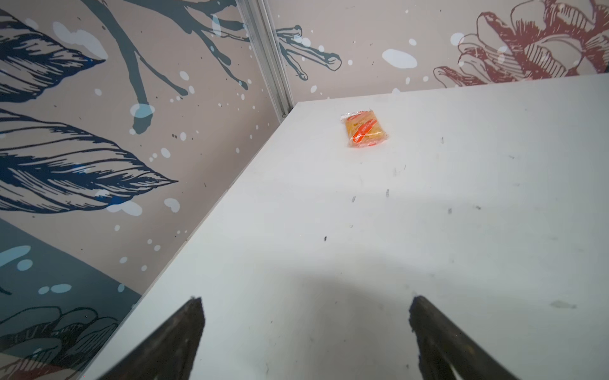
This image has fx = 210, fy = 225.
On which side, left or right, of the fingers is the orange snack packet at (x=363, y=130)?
right

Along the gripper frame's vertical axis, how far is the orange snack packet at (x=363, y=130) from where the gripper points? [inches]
up 0.5 inches

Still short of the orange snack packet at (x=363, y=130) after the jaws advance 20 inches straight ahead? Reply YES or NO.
NO

